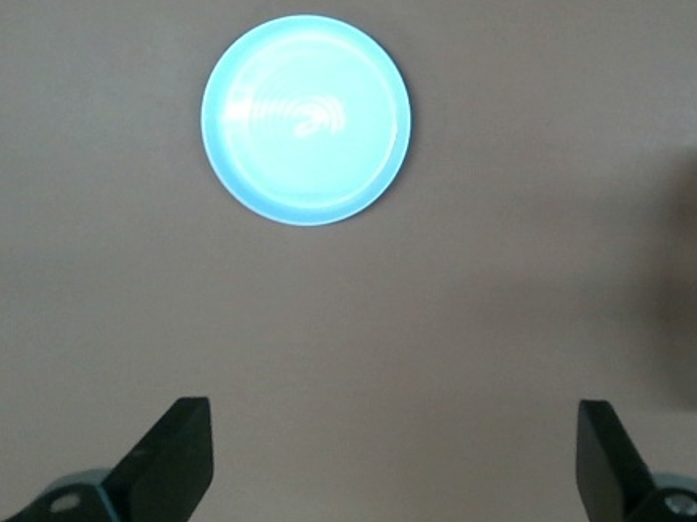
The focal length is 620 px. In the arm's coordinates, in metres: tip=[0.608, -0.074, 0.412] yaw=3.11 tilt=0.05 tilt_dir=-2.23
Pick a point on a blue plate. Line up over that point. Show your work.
Blue plate: pixel (305, 114)
Going straight down, the gripper lands at: (410, 245)
Offset right in the picture ≈ -0.092 m
Offset up in the picture ≈ 0.123 m
Picture right, in the arm's axes = (cos(yaw), sin(yaw)) = (cos(3.11), sin(3.11)) = (-1.000, 0.032)
Picture up, in the arm's axes = (-sin(yaw), cos(yaw)) = (-0.032, -1.000)
Move = offset right × picture right + offset up × picture up = -0.092 × (-1.000, 0.032) + 0.123 × (-0.032, -1.000) = (0.088, -0.126) m
New position = tip + move = (0.608, -0.074) + (0.088, -0.126) = (0.696, -0.200) m
Length of the move = √(0.088² + (-0.126)²) = 0.154 m
Lined up already (within 0.02 m)? 0.154 ≥ 0.02, so no
